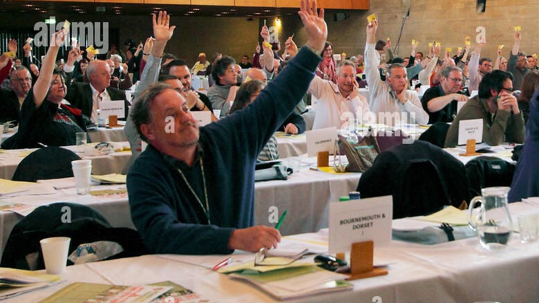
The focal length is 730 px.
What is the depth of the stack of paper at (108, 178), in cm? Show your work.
Edge pixels: (91, 178), (126, 178)
Actual size ≈ 20.1 cm
Apparent size = 126 - 91 = 35 px
Depth = focal length · actual size / apparent size = 730 · 20.1 / 35 = 419.2 cm
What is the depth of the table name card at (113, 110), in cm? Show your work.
Edge pixels: (98, 109), (125, 109)
Actual size ≈ 25.8 cm
Apparent size = 125 - 98 = 27 px
Depth = focal length · actual size / apparent size = 730 · 25.8 / 27 = 697.6 cm
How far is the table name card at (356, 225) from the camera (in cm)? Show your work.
Edge pixels: (328, 225), (391, 225)
Actual size ≈ 20.0 cm
Apparent size = 391 - 328 = 63 px
Depth = focal length · actual size / apparent size = 730 · 20.0 / 63 = 231.7 cm
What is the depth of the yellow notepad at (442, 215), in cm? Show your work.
Edge pixels: (416, 218), (467, 224)
Actual size ≈ 21.3 cm
Apparent size = √((467 - 416)² + (224 - 218)²) = 51 px
Depth = focal length · actual size / apparent size = 730 · 21.3 / 51 = 304.9 cm
